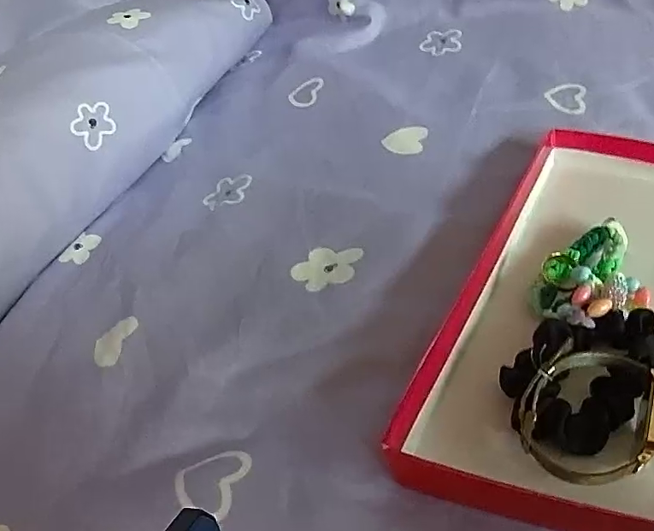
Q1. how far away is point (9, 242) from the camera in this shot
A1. 363mm

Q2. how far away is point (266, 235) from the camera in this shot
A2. 359mm

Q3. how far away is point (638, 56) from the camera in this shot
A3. 402mm

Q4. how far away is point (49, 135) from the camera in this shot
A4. 393mm

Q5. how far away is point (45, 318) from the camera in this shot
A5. 352mm

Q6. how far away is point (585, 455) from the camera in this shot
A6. 184mm

